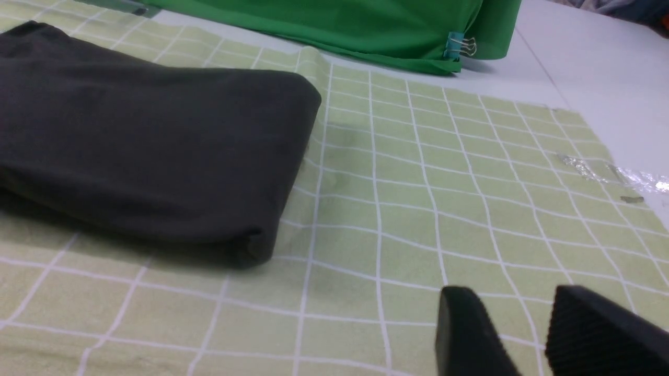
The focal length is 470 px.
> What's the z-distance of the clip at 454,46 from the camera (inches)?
about 24.9 in
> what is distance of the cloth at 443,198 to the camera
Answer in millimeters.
about 414 mm
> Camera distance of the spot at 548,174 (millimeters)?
about 491 mm
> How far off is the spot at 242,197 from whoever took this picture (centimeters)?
about 31.3 cm
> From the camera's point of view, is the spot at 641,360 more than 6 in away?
no
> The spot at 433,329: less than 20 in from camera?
yes
